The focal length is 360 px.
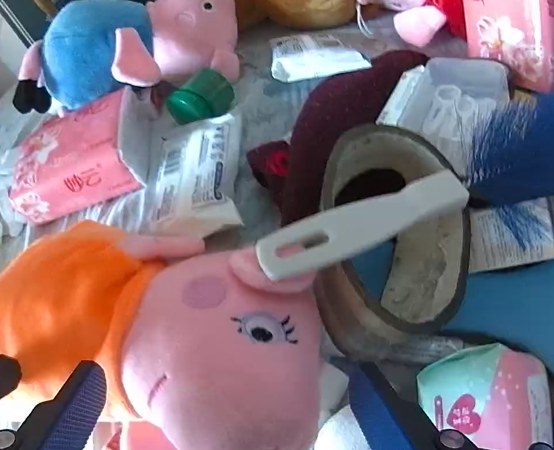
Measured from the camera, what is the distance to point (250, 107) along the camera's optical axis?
0.285m

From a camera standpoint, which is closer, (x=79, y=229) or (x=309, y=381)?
(x=309, y=381)

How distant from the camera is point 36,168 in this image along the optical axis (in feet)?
0.768

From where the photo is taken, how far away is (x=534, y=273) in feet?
0.481

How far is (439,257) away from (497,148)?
0.059 m

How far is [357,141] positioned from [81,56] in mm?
225

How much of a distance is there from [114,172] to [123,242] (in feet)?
0.349

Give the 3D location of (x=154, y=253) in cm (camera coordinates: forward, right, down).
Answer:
(15.4, -5.5, 1.2)

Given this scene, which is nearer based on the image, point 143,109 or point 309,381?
point 309,381

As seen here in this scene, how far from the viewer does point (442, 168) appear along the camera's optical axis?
0.511ft

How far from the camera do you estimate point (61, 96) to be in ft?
0.833

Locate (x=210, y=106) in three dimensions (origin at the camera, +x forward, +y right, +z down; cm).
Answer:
(26.3, -4.9, -9.3)

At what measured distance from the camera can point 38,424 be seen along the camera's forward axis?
6.3cm

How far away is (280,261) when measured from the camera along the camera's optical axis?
12.0 centimetres

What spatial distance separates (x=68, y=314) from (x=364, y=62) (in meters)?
0.244

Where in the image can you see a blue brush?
[552, 143]

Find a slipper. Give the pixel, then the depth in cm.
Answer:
[402, 249], 18.0 cm

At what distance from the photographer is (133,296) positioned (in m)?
0.133

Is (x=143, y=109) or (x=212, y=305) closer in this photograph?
(x=212, y=305)
